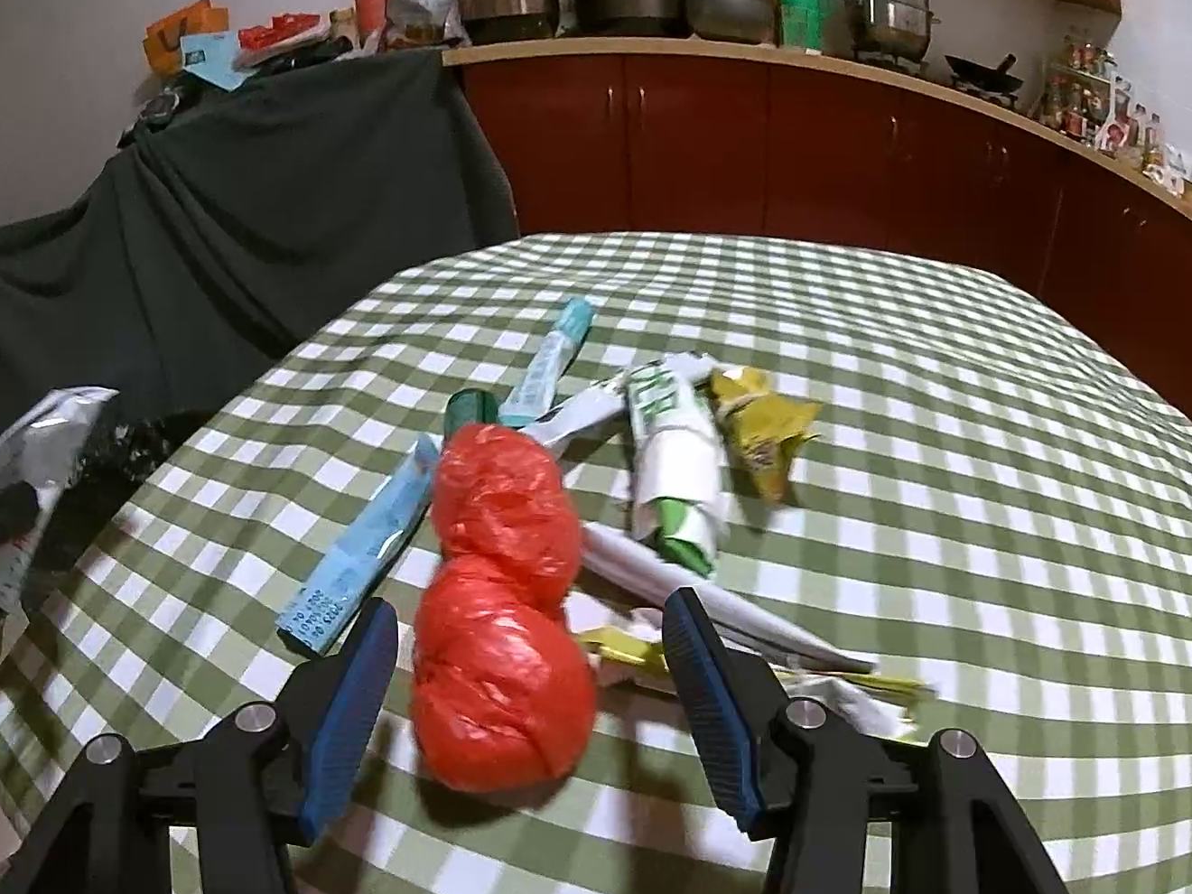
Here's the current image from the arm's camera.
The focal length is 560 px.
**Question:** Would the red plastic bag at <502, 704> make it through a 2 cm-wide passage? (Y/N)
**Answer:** N

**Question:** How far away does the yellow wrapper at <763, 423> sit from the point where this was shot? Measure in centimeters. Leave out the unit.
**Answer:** 19.1

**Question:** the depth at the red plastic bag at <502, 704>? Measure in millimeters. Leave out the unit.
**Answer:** 108

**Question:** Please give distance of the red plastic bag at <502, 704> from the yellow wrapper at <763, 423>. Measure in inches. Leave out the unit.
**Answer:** 5.5

